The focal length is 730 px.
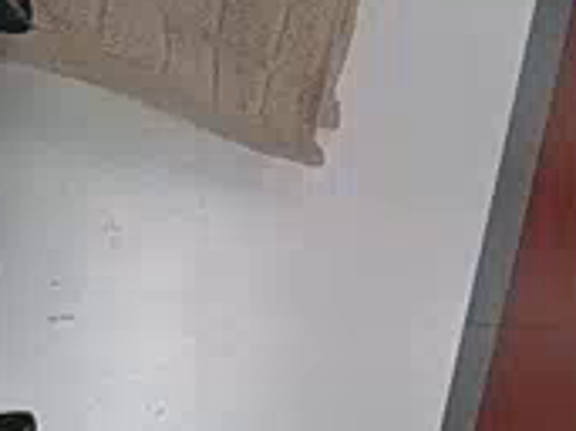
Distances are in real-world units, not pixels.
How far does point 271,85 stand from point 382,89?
0.284ft

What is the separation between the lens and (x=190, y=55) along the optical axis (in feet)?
0.887

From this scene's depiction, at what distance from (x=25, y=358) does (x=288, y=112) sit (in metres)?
0.140

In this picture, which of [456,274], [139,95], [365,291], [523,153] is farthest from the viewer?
[523,153]

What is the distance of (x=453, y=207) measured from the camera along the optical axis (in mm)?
429

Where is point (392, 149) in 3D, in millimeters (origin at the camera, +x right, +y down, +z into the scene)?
(55, -34, 381)

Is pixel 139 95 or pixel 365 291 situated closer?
pixel 139 95

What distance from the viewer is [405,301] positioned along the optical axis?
0.414 metres

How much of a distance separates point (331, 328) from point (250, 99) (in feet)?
0.450

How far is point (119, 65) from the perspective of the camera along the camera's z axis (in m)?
0.245

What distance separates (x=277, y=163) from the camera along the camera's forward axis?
13.00 inches

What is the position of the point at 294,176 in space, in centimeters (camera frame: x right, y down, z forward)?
(0.4, -1.8, 33.9)

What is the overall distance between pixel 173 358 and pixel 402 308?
15.2cm

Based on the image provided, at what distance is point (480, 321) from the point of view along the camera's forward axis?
2002 mm

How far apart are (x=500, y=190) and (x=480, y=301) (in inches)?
12.18

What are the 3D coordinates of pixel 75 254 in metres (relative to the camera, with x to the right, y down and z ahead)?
(-0.078, 0.014, 0.273)

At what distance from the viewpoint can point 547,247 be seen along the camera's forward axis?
2.193m

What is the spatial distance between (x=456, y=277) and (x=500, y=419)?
6.300 feet

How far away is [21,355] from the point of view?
0.266 metres

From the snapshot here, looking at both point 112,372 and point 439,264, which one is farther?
point 439,264

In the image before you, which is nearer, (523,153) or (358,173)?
(358,173)

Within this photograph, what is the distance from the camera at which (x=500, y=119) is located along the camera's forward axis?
444 mm

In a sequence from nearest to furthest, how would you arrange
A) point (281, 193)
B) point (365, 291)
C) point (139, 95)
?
point (139, 95), point (281, 193), point (365, 291)
